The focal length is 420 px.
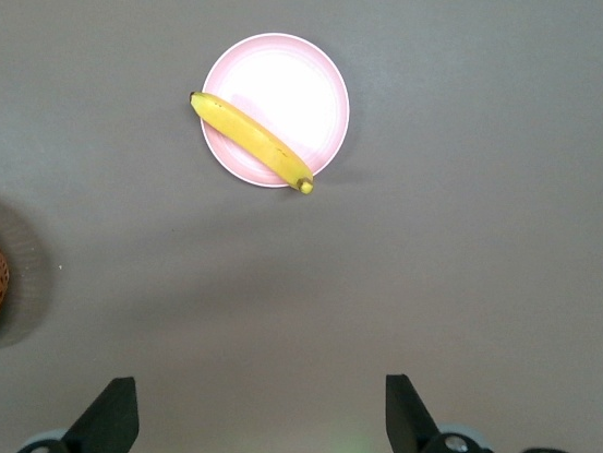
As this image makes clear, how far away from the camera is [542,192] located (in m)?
0.602

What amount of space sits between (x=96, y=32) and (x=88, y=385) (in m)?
0.528

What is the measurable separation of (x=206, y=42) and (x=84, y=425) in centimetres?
53.6

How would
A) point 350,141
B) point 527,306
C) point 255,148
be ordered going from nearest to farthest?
point 255,148
point 350,141
point 527,306

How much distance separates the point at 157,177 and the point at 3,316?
33.1cm

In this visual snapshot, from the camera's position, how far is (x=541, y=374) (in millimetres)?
662

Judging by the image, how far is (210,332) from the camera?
0.641 meters

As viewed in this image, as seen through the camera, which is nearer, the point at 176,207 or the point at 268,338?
the point at 176,207

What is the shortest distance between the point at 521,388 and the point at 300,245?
0.418 metres

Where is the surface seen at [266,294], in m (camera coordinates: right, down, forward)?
(-0.052, 0.101, 0.630)

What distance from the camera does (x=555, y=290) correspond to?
633 mm

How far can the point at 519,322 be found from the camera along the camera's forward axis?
0.643m

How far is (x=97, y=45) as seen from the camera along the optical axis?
1.814 ft

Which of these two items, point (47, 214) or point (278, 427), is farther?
point (278, 427)

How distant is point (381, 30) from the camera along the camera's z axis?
554 mm

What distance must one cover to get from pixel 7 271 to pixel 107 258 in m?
0.147

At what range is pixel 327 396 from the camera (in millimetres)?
666

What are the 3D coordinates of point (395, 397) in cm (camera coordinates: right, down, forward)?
(3.0, 5.5, 13.5)

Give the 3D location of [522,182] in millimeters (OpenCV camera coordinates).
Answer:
(310, -61, 598)

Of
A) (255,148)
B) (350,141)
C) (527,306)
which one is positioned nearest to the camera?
(255,148)

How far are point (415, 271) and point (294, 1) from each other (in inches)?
15.98

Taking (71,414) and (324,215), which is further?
(71,414)

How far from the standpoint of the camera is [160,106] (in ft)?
1.875
